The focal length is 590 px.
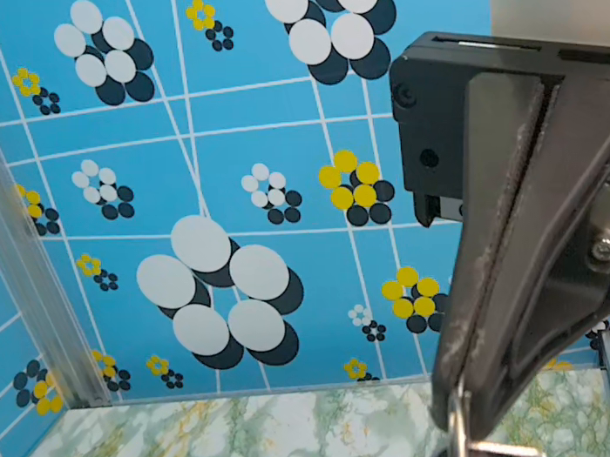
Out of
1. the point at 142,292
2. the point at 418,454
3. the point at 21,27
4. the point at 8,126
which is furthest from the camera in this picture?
the point at 142,292

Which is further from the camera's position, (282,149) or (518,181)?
(282,149)

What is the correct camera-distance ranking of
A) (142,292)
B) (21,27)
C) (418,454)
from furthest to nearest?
(142,292), (21,27), (418,454)

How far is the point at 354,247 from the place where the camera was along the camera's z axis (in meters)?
0.747

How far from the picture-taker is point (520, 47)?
15.5 cm

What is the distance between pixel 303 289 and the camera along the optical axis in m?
0.795

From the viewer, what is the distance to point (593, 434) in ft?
2.012

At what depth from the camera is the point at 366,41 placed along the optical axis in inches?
24.80

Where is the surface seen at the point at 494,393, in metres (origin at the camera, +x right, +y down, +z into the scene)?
(0.040, 0.032, 0.118)

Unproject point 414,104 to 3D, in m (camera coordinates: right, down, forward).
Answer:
(0.034, -0.035, 0.171)

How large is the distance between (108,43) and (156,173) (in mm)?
151

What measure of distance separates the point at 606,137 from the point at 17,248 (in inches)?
32.53

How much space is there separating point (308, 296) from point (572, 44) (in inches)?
26.17

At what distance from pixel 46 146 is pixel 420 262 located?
0.473 meters

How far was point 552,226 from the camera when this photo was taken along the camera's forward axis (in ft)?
0.398

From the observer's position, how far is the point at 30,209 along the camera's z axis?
85.4cm

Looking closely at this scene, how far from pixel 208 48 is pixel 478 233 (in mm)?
608

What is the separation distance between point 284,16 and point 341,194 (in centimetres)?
20.5

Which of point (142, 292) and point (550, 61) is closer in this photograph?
point (550, 61)

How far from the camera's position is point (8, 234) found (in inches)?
32.90

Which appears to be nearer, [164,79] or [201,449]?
[164,79]

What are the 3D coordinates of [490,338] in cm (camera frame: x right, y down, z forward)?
(3.8, 2.1, 11.6)

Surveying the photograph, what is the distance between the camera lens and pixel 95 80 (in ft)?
2.448
